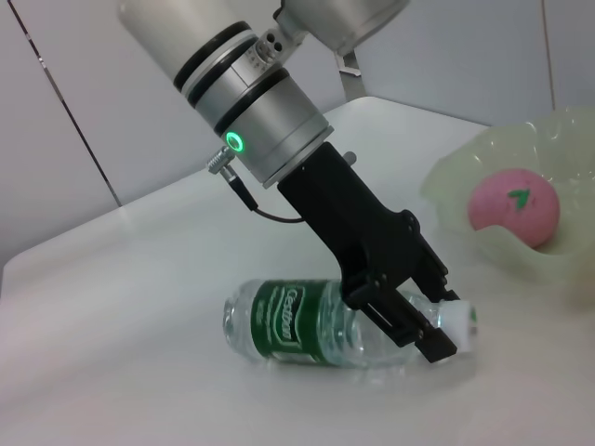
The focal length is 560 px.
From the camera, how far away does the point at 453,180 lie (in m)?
0.505

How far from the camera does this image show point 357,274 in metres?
0.335

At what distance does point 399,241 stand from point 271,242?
0.927ft

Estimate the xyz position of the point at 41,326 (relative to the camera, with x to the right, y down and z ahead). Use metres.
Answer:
(-0.278, 0.109, 0.602)

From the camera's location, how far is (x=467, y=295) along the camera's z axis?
439 millimetres

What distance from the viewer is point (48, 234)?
2.703 ft

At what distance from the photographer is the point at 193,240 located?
671 millimetres

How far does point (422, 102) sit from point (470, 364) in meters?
0.500

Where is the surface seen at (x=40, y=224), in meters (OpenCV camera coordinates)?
(-0.377, 0.000, 0.814)

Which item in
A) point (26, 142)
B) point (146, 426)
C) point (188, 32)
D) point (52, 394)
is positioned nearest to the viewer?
point (188, 32)

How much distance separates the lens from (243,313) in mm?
409

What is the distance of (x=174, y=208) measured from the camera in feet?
2.537

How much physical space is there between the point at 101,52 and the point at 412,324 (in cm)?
61.3

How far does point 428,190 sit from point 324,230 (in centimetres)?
17.8

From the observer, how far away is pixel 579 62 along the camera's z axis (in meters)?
0.527

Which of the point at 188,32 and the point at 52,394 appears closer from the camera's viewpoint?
the point at 188,32

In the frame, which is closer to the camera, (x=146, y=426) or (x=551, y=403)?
(x=551, y=403)

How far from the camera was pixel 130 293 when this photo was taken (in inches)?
23.78

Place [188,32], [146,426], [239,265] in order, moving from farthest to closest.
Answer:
[239,265], [146,426], [188,32]

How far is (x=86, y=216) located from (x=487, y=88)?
1.906ft

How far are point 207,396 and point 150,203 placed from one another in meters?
0.443

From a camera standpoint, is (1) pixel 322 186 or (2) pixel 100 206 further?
(2) pixel 100 206

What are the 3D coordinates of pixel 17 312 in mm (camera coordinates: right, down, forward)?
(-326, 101, 647)
